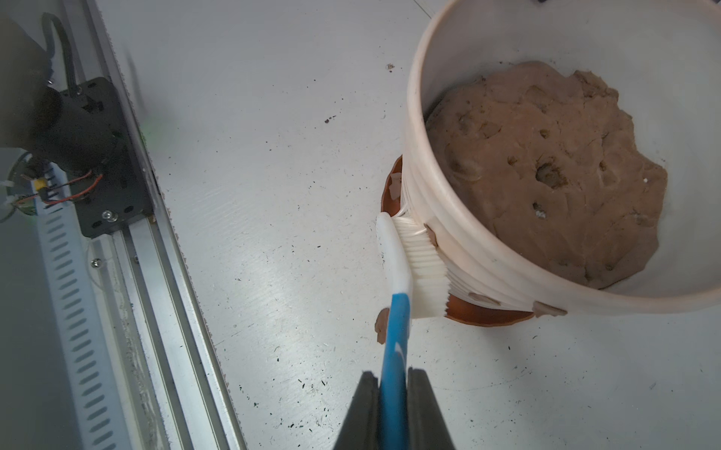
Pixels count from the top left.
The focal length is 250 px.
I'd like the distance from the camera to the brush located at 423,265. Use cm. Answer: 12.4 cm or so.
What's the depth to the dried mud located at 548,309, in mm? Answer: 124 mm.
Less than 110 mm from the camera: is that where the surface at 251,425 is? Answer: no
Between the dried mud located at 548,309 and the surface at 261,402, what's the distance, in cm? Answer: They're about 25.8 cm apart.
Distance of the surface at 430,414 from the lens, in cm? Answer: Its depth is about 6.7 cm.
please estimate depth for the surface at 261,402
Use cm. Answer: Close to 24.4 cm.
